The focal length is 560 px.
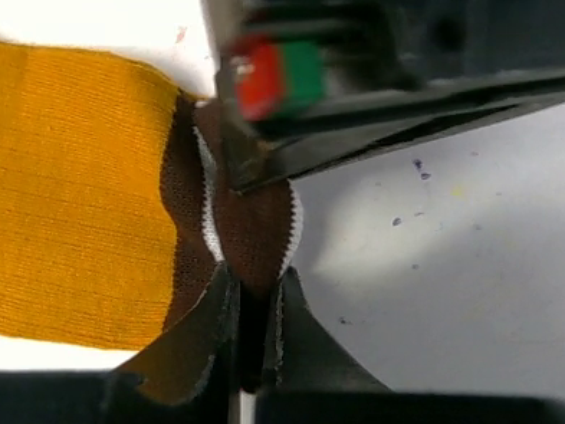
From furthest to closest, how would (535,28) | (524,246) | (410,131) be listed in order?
(524,246) → (410,131) → (535,28)

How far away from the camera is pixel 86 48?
0.540 feet

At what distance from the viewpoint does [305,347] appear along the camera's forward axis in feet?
0.297

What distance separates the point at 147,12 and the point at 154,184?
5.3 centimetres

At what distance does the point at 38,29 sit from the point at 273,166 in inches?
4.17

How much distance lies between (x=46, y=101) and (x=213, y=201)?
5.7cm

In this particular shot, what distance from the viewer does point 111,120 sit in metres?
0.155

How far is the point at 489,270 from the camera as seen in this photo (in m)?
0.153

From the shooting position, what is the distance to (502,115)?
86 mm

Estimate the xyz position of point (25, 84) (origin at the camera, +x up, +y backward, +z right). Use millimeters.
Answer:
(37, -161, -74)

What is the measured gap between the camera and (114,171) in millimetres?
157

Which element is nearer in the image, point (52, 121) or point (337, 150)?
point (337, 150)

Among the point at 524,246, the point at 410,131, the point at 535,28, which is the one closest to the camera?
the point at 535,28

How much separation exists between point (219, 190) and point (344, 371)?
78 mm

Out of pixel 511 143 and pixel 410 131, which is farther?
pixel 511 143

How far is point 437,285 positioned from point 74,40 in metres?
0.126

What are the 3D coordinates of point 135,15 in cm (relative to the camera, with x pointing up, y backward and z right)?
(5.8, -16.5, -4.3)

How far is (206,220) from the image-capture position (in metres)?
0.151

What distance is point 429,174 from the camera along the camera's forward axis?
15.6 cm

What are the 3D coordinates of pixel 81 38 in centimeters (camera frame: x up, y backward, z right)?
(5.1, -16.6, -5.9)

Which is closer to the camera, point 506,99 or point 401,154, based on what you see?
point 506,99

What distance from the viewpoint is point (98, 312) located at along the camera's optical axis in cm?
15.4

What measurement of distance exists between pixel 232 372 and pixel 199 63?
0.353ft
